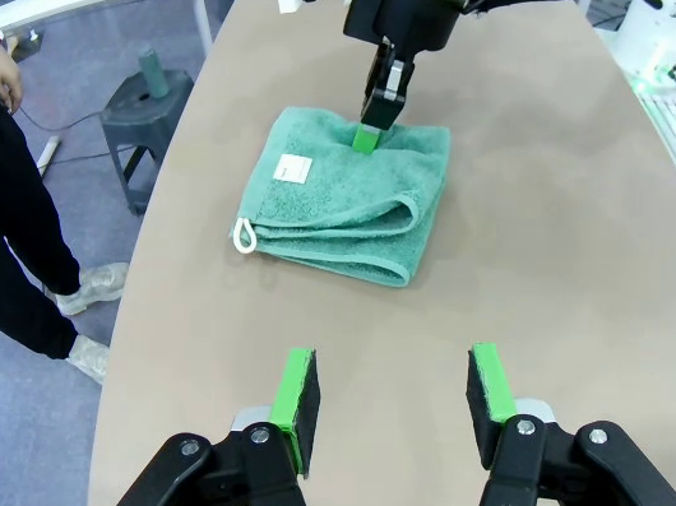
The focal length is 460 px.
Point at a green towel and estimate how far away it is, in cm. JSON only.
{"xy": [359, 219], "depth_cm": 39.4}
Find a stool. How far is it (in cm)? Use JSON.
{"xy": [140, 120], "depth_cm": 117.6}
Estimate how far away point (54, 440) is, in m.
1.043
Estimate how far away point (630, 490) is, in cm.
7.5
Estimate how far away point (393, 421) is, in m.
0.325
